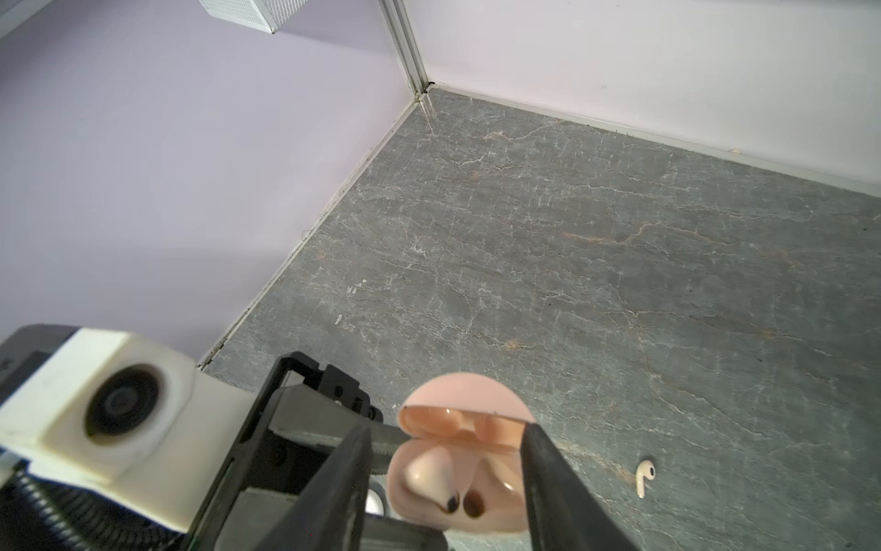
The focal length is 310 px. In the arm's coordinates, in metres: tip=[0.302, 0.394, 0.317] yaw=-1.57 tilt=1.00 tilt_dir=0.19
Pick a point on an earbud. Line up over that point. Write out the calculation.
Earbud: at (429, 479)
Spot straight below the gripper: (449, 444)
Gap right in the picture ~ -0.005 m
Gap up in the picture ~ -0.008 m
Picture right, in the arm's axes = (cos(yaw), sin(yaw)) = (cos(-1.57), sin(-1.57)) = (0.001, -1.000)
Picture up, in the arm's axes = (-sin(yaw), cos(yaw)) = (1.000, 0.001)
Move = gap right * picture right + gap up * picture up = -0.005 * (0.001, -1.000) + (-0.008) * (1.000, 0.001) = (-0.008, 0.005) m
New position = tip + move = (0.302, 0.394) + (-0.008, 0.005) = (0.294, 0.399) m
Length of the move = sqrt((-0.008)**2 + 0.005**2) = 0.009 m
Already lined up (within 0.02 m)? 0.009 < 0.02, so yes
